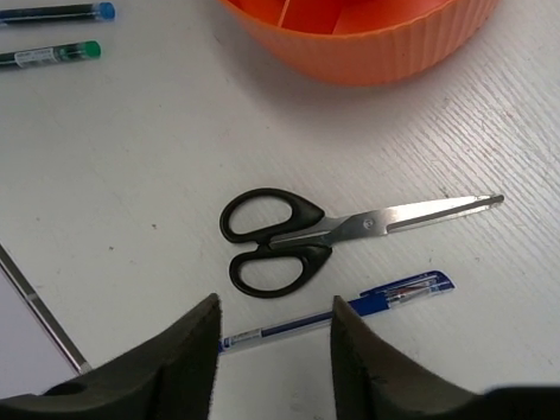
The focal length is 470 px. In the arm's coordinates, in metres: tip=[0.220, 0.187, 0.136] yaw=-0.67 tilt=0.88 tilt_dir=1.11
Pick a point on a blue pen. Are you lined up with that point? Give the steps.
Blue pen: at (382, 298)
Where the gripper would land if lowered vertically: (334, 276)
Gap right in the picture ≈ 0.028 m
Gap up in the picture ≈ -0.011 m
Picture right, in the arm's axes = (cos(yaw), sin(yaw)) = (cos(-0.67), sin(-0.67)) = (0.784, -0.621)
Picture up, in the arm's axes = (-sin(yaw), cos(yaw)) = (0.621, 0.784)
Move = gap right * picture right + gap up * picture up = 0.028 * (0.784, -0.621) + (-0.011) * (0.621, 0.784) = (0.015, -0.026) m
Target = tip + move = (0.220, 0.187) + (0.015, -0.026) = (0.235, 0.161) m
Length of the move = sqrt(0.015^2 + (-0.026)^2) = 0.030 m
Lined up (within 0.02 m)? 0.030 >= 0.02, so no
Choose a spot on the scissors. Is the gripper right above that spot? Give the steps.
Scissors: at (306, 239)
Where the gripper would land if lowered vertically: (334, 276)
Gap right in the picture ≈ -0.015 m
Gap up in the picture ≈ 0.021 m
Picture right, in the arm's axes = (cos(yaw), sin(yaw)) = (cos(-0.67), sin(-0.67)) = (0.784, -0.621)
Picture up, in the arm's axes = (-sin(yaw), cos(yaw)) = (0.621, 0.784)
Move = gap right * picture right + gap up * picture up = -0.015 * (0.784, -0.621) + 0.021 * (0.621, 0.784) = (0.001, 0.026) m
Target = tip + move = (0.220, 0.187) + (0.001, 0.026) = (0.221, 0.213) m
Length of the move = sqrt(0.001^2 + 0.026^2) = 0.026 m
Lined up (within 0.02 m)? 0.026 >= 0.02, so no
